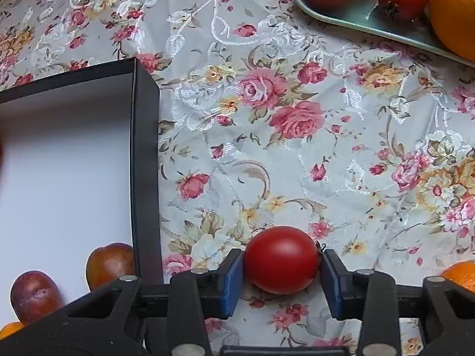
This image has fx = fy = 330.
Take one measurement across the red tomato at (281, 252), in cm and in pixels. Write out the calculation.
Real size ≈ 3.1 cm
Opposite edges: (281, 226), (281, 294)
Size in pixels = 294 - 226 = 68 px
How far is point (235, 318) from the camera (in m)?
0.161
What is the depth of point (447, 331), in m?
0.062
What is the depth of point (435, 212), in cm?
17.4
